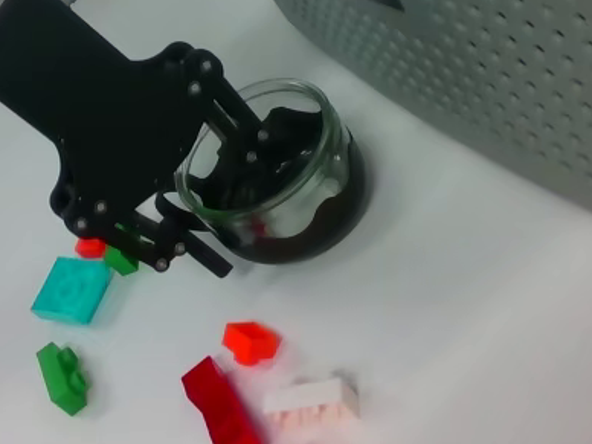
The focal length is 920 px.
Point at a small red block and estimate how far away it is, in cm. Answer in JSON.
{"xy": [250, 342], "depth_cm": 36.2}
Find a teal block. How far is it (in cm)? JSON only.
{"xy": [72, 293], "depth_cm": 44.3}
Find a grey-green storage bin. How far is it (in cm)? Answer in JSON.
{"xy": [499, 6], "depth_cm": 26.1}
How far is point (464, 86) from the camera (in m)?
0.323
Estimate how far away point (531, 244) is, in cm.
33.7
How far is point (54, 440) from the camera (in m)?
0.405
